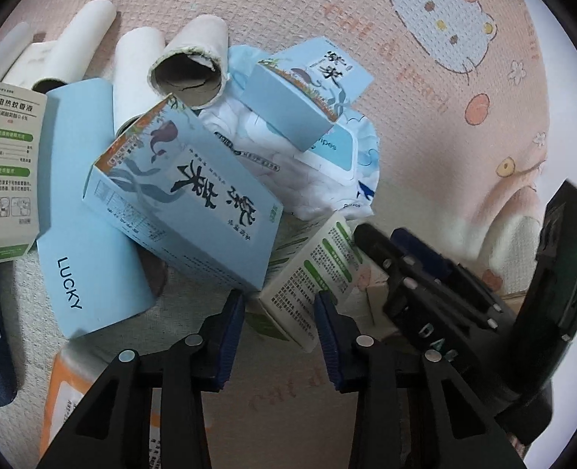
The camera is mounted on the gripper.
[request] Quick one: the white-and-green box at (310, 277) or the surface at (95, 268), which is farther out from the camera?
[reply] the white-and-green box at (310, 277)
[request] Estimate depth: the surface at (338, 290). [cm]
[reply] 13.6cm
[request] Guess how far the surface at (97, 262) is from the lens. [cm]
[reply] 7.9cm
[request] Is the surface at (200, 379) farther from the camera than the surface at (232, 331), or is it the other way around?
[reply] the surface at (232, 331)
